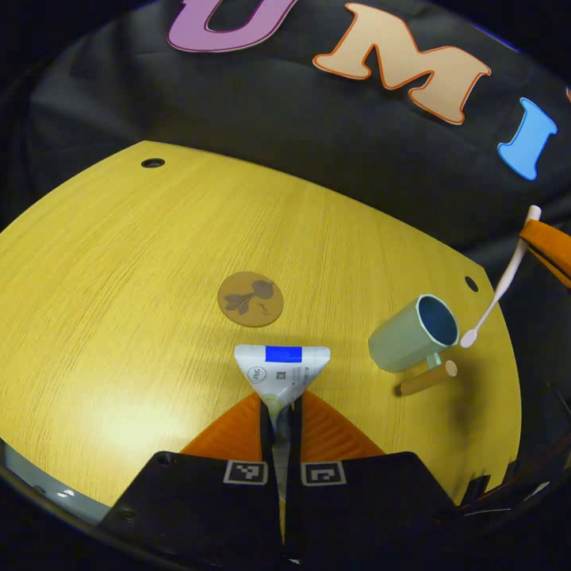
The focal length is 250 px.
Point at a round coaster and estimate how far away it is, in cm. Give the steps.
Position in the image: (249, 298)
Edge pixels: (219, 289), (282, 309)
Size in the image = sqrt((282 - 219)^2 + (309 - 289)^2) = 66 px
True size ≈ 8.2 cm
Distance from the camera = focal length * true size / size in the image = 250 * 8.2 / 66 = 31.1 cm
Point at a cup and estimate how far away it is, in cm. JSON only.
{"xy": [418, 334], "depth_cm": 23.8}
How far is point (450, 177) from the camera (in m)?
0.449
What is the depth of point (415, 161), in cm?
44.8
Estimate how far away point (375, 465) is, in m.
0.064
